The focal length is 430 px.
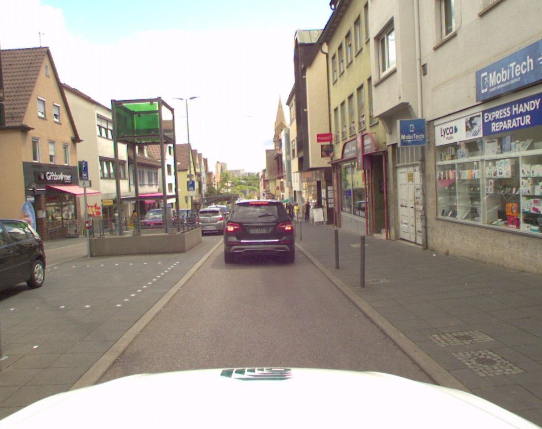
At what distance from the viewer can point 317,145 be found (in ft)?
90.6

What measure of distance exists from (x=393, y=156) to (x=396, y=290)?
7976mm

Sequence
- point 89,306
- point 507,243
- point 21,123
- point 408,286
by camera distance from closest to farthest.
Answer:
point 89,306 → point 408,286 → point 507,243 → point 21,123

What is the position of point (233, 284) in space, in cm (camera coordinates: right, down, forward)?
(-75, 135, 851)

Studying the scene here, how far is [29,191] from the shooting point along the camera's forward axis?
2334 centimetres

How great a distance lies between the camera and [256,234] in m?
11.1

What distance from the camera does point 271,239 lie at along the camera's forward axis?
11.0 m

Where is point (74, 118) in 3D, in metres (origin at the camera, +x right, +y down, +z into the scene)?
(-15.83, -7.61, 33.91)

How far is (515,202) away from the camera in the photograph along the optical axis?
7969mm

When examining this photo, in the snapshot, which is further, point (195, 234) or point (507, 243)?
point (195, 234)

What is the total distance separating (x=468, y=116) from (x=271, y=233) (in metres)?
5.18

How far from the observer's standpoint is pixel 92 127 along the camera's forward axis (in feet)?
112

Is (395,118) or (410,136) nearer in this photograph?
(410,136)

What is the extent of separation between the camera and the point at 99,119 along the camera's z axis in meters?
35.4

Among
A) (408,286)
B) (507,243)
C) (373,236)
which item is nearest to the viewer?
(408,286)

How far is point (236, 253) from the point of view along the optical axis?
38.8 feet

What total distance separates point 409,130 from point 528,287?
5.71 m

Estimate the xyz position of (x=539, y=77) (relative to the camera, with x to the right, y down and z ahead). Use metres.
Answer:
(4.18, -2.12, 6.91)

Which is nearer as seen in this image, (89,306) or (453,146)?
(89,306)

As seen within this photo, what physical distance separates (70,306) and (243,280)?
3461 millimetres

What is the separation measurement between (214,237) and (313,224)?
10.1 metres

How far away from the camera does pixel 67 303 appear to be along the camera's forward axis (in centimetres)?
698

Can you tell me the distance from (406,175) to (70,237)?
22606mm
